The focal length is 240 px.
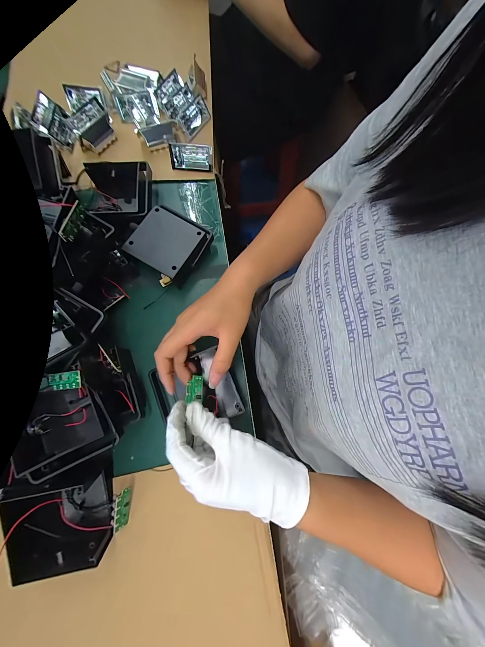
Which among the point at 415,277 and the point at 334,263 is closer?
the point at 415,277

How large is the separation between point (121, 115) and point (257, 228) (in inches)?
31.28

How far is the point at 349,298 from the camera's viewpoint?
0.21 metres

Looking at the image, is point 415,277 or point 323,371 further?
point 323,371

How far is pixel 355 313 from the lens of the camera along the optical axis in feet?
0.68

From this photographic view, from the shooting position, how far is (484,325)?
144mm

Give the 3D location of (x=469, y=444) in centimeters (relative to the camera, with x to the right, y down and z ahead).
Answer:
(13.6, 7.2, 14.6)

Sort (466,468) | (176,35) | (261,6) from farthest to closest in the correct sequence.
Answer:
(176,35), (261,6), (466,468)

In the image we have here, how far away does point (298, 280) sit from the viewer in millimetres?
273

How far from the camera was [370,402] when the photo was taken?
0.19 metres

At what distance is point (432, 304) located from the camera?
0.535 ft

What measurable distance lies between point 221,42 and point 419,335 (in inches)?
36.60

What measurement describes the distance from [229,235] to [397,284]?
1.03 metres

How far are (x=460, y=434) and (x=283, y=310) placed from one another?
0.641ft

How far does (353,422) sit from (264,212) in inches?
43.32

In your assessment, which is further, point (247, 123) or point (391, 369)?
point (247, 123)

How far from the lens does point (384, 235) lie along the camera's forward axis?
0.19m

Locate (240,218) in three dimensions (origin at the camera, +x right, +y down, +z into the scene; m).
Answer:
(-0.010, -0.474, 1.104)

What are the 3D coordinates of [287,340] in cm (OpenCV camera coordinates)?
(6.1, 2.3, 33.1)

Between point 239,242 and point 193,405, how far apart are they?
103.6 centimetres

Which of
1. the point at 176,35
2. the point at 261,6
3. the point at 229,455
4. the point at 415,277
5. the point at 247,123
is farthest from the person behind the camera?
the point at 247,123

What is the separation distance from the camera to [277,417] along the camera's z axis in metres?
0.46

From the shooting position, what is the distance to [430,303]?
0.16 metres
